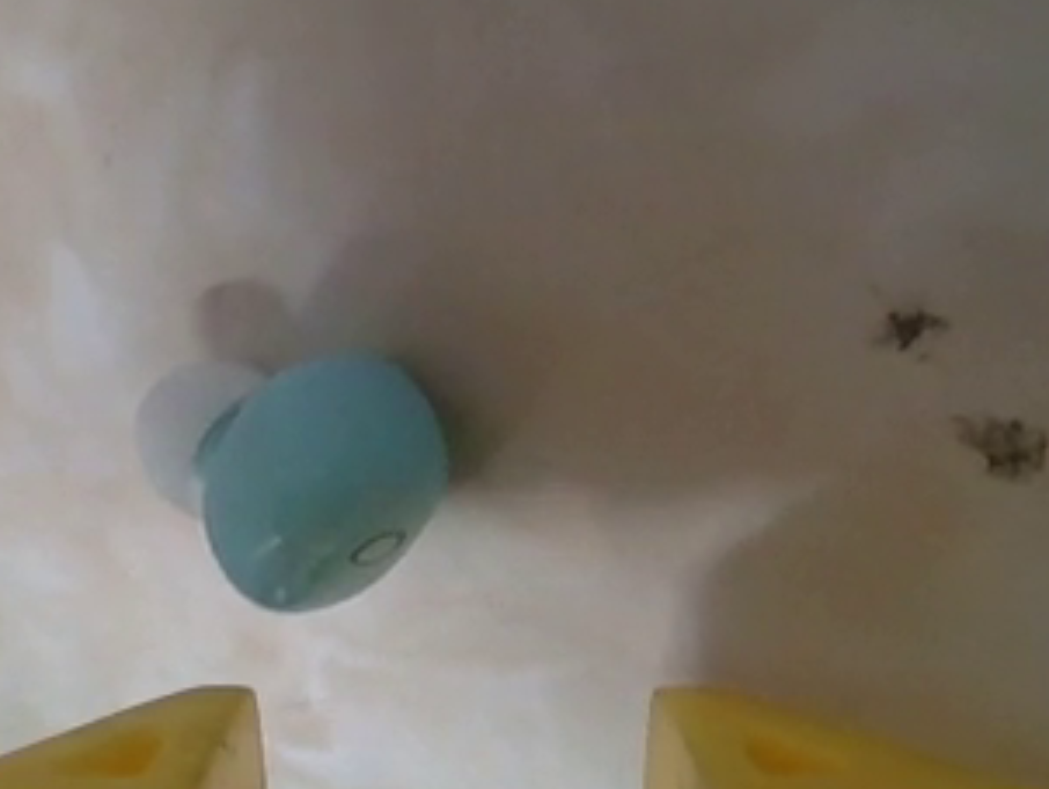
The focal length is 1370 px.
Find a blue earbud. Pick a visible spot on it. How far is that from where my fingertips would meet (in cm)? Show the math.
Where the fingertips would meet: pixel (458, 753), depth ≈ 9.3 cm
Blue earbud: pixel (324, 477), depth ≈ 9.3 cm
Forward = object depth - fingertip depth = 9.3 - 9.3 = 0.0 cm
Right of the fingertips ≈ -0.9 cm
Down from the fingertips ≈ -1.9 cm
Straight-line distance = √(forward² + right² + down²) = √(0.0² + (-0.9)² + (-1.9)²) = 2.1 cm
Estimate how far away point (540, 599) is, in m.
0.10
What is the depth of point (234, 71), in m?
0.10
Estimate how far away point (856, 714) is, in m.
0.09
